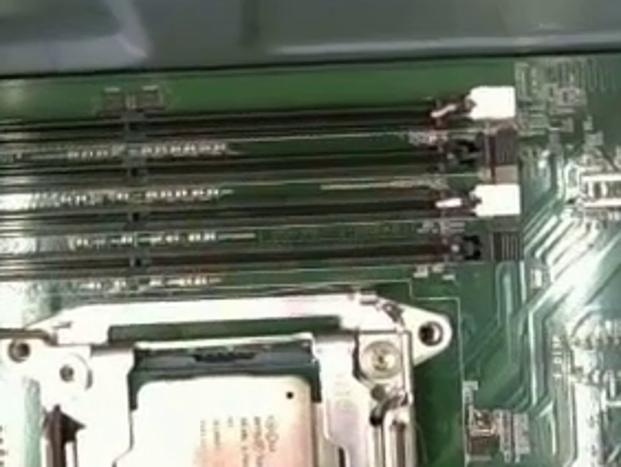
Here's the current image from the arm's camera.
Q: What is the distance between the camera and the board at <613, 415>?
A: ~0.205 meters
Q: What's the z-distance of point <401, 214> from the camera?
A: ~0.201 meters
Q: Give the 3D distance separating the board at <613, 415> and point <131, 126>.
A: ~0.129 meters
Q: Judge whether point <562, 7> lies more than 0.3 meters away from the camera. Answer yes or no.
A: no
Q: From where this photo was taken, how far away is point <18, 36>?
A: ~0.179 meters
Q: Estimate how far from the lens point <131, 126> is.
A: ~0.197 meters
Q: What distance is point <252, 384> from the camera at?
A: ~0.191 meters
Q: Point <327, 316> is how far from the camera?
A: ~0.199 meters
